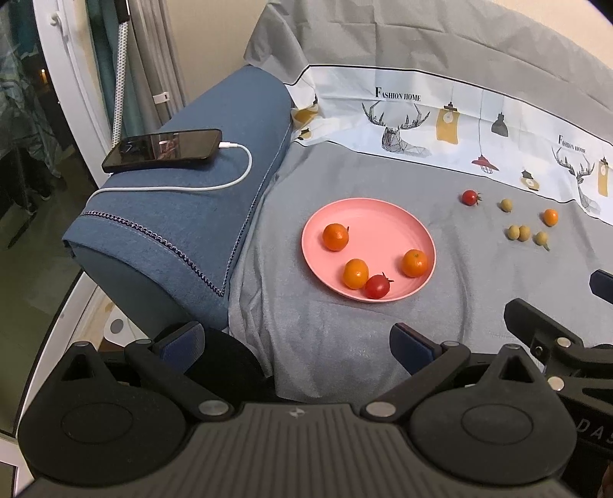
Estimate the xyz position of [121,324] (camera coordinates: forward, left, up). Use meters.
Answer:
(0.829, 0.615, -0.235)

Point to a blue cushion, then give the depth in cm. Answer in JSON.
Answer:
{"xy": [199, 214], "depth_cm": 30.3}

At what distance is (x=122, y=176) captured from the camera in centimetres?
29.7

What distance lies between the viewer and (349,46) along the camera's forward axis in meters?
0.569

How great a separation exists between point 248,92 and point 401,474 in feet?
2.000

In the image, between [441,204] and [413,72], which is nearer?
[441,204]

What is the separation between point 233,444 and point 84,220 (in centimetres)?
31.4

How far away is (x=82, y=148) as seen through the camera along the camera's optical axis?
77.0 cm

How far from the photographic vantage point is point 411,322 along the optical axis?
1.133 ft

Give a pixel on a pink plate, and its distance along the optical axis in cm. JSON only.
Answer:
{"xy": [383, 218], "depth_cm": 45.9}

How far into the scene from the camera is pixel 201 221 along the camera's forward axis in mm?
302

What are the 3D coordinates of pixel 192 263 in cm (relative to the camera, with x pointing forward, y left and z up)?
(28.1, 11.1, -0.7)

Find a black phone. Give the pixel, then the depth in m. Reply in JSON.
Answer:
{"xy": [163, 149], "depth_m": 0.319}

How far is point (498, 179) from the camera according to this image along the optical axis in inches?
21.50

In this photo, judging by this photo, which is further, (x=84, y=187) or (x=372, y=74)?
(x=84, y=187)

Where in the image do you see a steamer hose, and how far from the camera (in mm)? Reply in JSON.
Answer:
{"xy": [120, 77], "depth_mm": 516}

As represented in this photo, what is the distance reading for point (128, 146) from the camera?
327 millimetres

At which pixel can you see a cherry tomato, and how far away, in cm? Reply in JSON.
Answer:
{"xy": [377, 286], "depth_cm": 35.5}

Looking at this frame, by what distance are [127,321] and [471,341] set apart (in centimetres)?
97.3

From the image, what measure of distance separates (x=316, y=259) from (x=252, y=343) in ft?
0.493

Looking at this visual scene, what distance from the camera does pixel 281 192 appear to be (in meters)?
0.488

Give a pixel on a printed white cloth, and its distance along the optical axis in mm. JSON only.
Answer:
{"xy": [440, 114], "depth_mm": 623}

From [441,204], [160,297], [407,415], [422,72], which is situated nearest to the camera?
[407,415]
